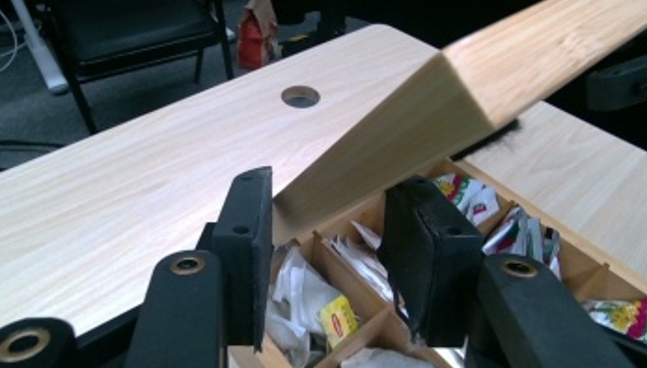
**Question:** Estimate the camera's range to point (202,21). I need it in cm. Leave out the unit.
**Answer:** 109.1

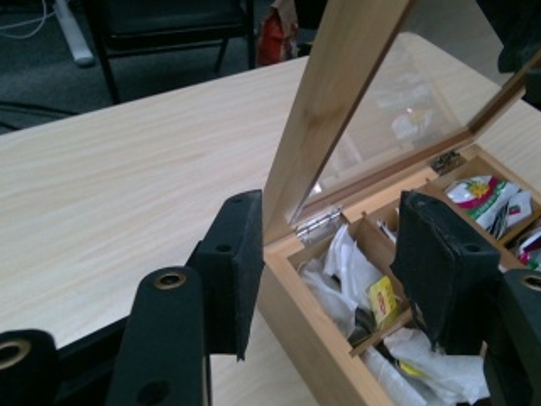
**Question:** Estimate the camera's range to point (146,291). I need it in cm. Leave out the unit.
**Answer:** 6.8

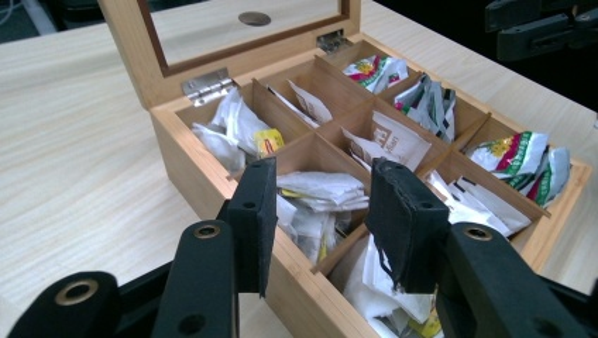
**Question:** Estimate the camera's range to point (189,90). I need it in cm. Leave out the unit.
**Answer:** 21.8

